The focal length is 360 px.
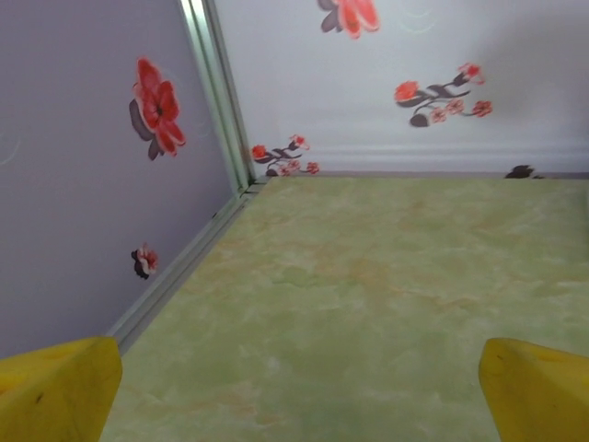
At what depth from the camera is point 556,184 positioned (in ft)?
1.365

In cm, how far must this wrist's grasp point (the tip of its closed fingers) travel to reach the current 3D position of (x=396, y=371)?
18.9

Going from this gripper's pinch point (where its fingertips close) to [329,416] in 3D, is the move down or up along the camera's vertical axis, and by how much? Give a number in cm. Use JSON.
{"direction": "down", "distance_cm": 9.8}

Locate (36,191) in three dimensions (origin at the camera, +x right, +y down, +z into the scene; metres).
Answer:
(-0.231, -0.026, 0.320)

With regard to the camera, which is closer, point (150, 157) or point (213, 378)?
point (213, 378)

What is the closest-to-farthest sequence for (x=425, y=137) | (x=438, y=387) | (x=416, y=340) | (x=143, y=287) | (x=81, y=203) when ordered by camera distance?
(x=438, y=387) < (x=416, y=340) < (x=81, y=203) < (x=143, y=287) < (x=425, y=137)

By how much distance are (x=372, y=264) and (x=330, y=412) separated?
151 millimetres

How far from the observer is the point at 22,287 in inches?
12.33

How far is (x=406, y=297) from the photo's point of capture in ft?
1.014

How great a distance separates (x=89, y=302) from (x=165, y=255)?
11.5 centimetres

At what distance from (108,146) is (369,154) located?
1.112 ft

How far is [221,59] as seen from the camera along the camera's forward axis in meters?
0.518

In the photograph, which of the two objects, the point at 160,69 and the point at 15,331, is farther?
the point at 160,69

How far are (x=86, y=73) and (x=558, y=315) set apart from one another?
46.9 centimetres

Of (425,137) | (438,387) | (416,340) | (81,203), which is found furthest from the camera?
(425,137)

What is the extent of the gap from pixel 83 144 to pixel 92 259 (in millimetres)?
118

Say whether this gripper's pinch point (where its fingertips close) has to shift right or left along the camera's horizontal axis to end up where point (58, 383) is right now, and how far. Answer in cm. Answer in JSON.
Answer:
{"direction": "left", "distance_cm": 4.9}

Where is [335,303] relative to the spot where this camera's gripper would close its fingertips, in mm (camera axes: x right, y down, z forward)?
(35, 43, 222)

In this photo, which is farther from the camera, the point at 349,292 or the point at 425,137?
the point at 425,137

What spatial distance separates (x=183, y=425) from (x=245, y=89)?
0.447m

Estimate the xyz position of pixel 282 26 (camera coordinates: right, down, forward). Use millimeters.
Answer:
(-16, -255, 472)

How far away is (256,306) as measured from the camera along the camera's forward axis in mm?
330

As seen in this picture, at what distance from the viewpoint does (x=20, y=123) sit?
30.6 centimetres

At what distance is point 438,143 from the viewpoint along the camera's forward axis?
1.579 feet

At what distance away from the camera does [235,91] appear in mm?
544

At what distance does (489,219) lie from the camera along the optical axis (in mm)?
382

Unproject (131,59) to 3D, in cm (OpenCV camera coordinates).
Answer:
(-18.5, -18.3, 40.6)
